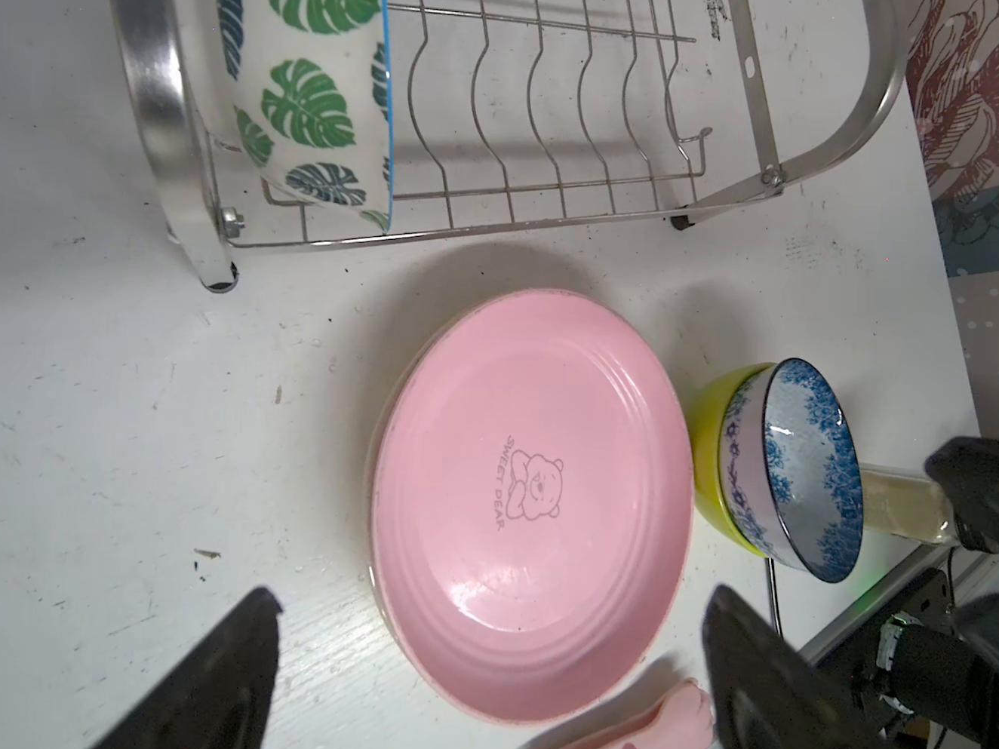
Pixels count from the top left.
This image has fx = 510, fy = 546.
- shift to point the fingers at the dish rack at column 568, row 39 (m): right: 0.060; up: 0.091
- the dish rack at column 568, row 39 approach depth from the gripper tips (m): 0.329
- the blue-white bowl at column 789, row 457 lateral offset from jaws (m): right: 0.210
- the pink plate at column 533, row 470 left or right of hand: right
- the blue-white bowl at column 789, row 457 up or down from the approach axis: down
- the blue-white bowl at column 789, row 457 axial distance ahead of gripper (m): 0.208
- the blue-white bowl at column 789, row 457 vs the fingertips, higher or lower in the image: higher
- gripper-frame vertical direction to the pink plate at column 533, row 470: down
